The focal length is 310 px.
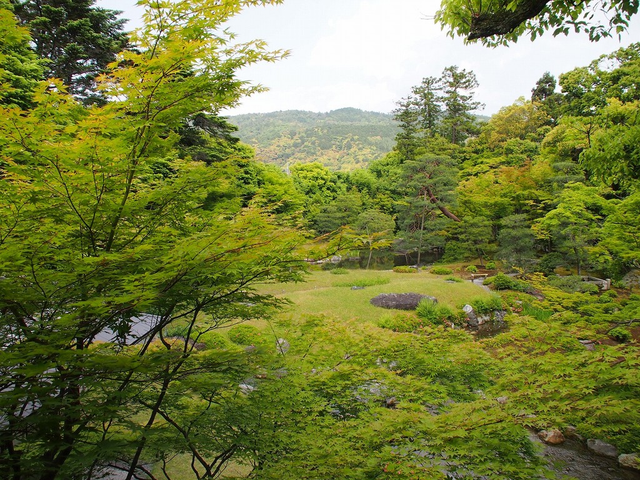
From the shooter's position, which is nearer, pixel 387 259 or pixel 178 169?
pixel 178 169

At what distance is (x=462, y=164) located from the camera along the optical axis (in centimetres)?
2427

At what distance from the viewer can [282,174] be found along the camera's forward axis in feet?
74.9

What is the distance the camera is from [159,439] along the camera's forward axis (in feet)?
7.42

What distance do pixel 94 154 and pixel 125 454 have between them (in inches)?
88.7

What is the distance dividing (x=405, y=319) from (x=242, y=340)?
4355mm

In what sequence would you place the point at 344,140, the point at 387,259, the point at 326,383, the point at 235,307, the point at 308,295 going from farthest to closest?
1. the point at 344,140
2. the point at 387,259
3. the point at 308,295
4. the point at 326,383
5. the point at 235,307

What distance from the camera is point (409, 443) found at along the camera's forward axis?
2.16 metres

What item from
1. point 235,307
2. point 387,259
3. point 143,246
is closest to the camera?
point 143,246

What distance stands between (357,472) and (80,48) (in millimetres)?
15141

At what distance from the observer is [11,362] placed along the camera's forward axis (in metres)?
1.46

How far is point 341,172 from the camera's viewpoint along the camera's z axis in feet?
92.3

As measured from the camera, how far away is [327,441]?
2348 millimetres

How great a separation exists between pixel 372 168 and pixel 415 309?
19586 millimetres

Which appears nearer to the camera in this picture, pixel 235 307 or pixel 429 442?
pixel 429 442

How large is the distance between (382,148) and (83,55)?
50.9 meters

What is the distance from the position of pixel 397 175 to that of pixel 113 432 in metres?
26.5

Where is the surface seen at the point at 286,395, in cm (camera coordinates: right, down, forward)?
(-30, 139, 273)

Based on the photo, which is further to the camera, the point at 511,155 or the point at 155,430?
the point at 511,155

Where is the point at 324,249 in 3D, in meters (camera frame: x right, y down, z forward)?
(0.03, 0.07, 2.13)

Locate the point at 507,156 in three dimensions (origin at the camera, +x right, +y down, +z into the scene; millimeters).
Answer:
(13105, -5822, 21375)

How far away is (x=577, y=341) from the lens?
3.90 metres

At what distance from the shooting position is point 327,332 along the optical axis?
418cm
